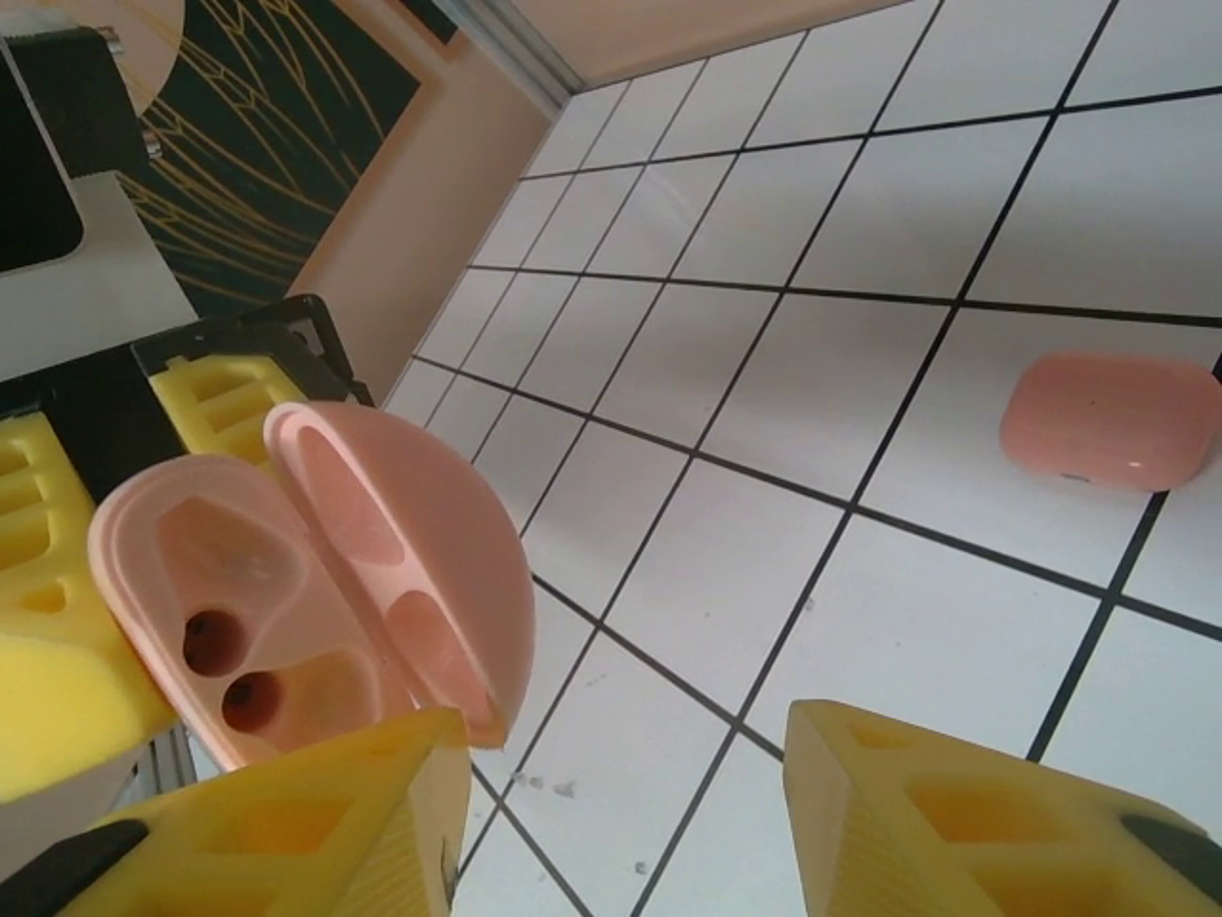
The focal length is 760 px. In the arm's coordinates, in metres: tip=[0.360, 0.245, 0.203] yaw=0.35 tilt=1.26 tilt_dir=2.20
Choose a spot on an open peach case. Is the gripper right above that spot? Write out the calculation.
Open peach case: pixel (304, 575)
Going straight down, the gripper lands at: (627, 744)
Error right in the image ≈ -0.018 m
Error up in the image ≈ 0.014 m
Image right, in the arm's axes = (cos(yaw), sin(yaw)) = (cos(0.35), sin(0.35)) = (0.939, 0.343)
Image up, in the arm's axes = (-sin(yaw), cos(yaw)) = (-0.343, 0.939)
Move = error right × image right + error up × image up = -0.018 × (0.939, 0.343) + 0.014 × (-0.343, 0.939) = (-0.022, 0.007) m
Target = tip + move = (0.360, 0.245) + (-0.022, 0.007) = (0.338, 0.252) m
Distance to move = √((-0.022)² + 0.007²) = 0.023 m
Lined up (within 0.02 m)? 0.023 ≥ 0.02, so no
